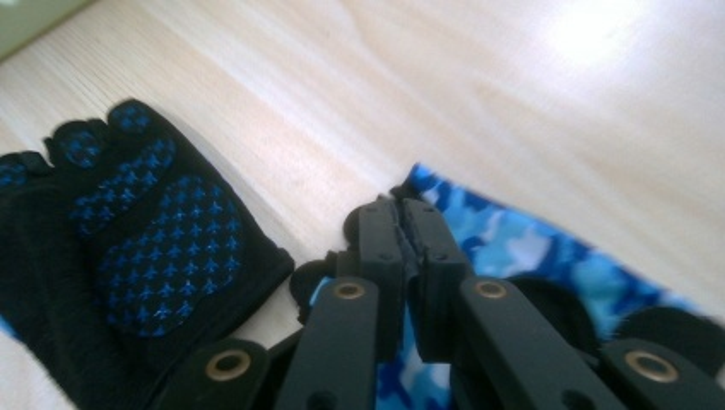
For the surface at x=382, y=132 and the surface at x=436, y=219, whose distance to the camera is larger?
The surface at x=382, y=132.
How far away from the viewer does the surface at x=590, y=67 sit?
Around 16.3 cm.
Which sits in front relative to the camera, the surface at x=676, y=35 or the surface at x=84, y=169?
The surface at x=84, y=169.
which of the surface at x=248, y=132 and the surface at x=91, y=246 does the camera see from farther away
The surface at x=248, y=132.
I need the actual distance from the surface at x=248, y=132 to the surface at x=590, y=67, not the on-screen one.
Around 15.1 cm.
